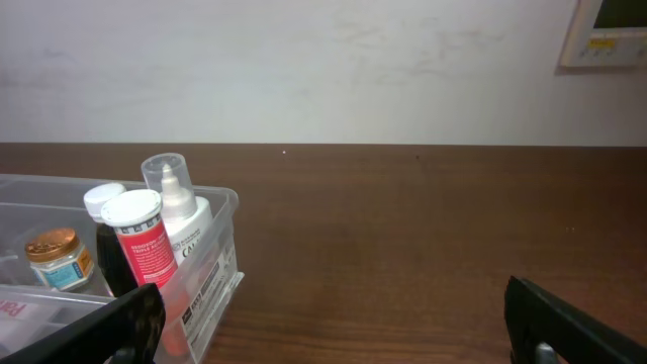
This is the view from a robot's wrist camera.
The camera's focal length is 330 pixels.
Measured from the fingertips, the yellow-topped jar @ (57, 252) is 32 centimetres away.
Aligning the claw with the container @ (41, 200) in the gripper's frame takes 28 centimetres left and 8 centimetres down.
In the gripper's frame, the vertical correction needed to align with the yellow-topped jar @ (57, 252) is 11 centimetres down.
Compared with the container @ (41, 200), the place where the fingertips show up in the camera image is lower.
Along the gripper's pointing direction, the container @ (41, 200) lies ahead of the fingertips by 22 centimetres.
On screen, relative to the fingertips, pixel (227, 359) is lower.
